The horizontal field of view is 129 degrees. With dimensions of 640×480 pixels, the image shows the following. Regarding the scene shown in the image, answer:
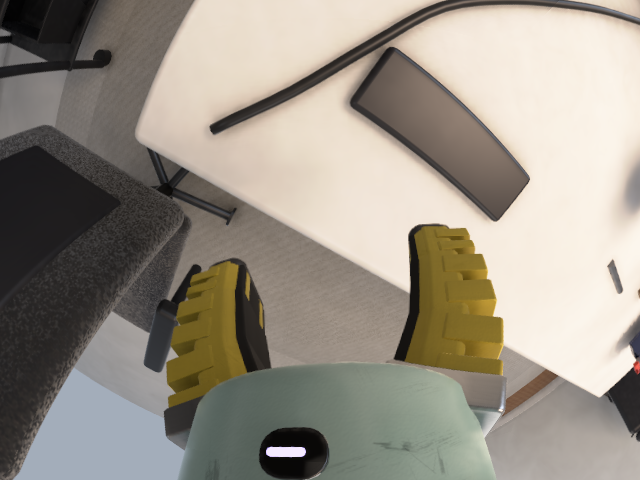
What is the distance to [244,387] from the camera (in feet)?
0.140

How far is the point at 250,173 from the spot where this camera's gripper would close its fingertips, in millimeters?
149

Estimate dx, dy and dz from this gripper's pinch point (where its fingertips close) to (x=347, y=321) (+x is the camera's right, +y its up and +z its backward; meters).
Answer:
(0.127, -0.370, -1.192)

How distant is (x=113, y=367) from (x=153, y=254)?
7.266 feet

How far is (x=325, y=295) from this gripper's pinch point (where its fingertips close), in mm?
1134

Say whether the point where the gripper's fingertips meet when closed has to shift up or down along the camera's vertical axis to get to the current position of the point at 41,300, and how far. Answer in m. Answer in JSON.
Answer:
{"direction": "down", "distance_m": 0.044}

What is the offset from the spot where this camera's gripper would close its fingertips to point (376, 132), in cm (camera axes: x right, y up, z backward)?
(4.0, 10.4, -9.4)

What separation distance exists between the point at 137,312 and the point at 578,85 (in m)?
0.940

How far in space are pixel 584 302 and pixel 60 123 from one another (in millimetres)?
1788

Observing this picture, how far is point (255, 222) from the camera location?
3.465 feet

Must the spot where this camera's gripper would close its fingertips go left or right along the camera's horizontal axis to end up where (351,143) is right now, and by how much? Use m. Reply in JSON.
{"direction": "right", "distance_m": 0.021}

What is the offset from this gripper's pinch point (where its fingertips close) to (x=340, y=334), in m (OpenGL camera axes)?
(0.098, -0.452, -1.239)

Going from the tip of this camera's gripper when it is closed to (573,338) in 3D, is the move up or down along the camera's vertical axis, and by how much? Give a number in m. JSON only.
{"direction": "down", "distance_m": 0.168}

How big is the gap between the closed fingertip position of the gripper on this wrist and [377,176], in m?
0.140

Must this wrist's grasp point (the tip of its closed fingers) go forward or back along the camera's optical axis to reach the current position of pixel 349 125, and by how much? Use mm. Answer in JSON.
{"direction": "forward", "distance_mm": 92}

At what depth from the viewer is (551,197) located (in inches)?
9.11

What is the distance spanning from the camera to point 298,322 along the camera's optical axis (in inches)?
51.77

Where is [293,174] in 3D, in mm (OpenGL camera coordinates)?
(-22, 54, -230)

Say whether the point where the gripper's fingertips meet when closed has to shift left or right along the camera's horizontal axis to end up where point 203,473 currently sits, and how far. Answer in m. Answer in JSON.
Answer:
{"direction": "left", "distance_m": 0.022}

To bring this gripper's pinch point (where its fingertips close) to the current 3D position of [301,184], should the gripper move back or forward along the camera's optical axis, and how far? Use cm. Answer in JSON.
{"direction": "forward", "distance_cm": 11.7}
